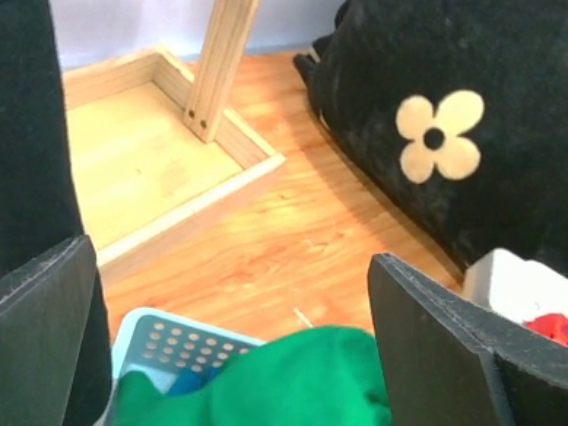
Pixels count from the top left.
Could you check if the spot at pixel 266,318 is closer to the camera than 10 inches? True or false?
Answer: False.
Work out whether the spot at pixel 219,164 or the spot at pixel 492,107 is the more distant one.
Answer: The spot at pixel 219,164.
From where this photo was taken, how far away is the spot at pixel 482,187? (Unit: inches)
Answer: ~23.8 inches.
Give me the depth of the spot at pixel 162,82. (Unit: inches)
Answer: ~28.9 inches.
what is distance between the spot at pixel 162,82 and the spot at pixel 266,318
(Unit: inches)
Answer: ~13.6 inches.
